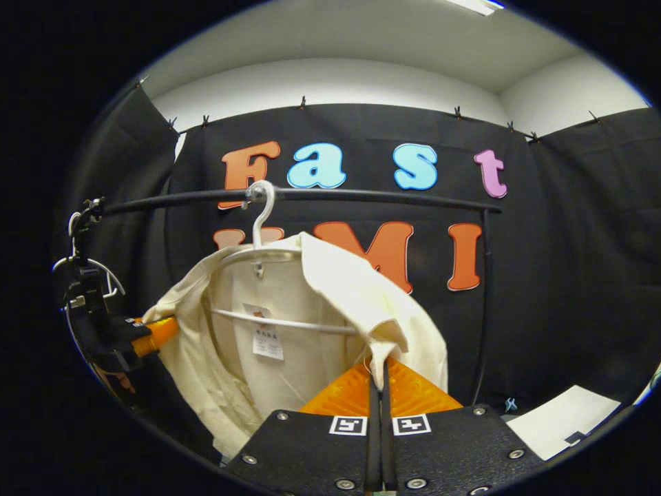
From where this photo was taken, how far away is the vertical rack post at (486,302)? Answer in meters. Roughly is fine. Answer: It's roughly 0.38 meters from the lens.
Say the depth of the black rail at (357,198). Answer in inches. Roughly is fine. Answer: The depth is 12 inches.
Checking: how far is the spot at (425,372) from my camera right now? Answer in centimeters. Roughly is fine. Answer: 16 centimeters or so.
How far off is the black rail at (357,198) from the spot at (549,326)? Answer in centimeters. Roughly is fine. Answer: Best guess: 134 centimeters.
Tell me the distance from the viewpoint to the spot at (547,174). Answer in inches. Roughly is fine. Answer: I'd estimate 29 inches.
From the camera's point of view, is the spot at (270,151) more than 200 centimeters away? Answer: No
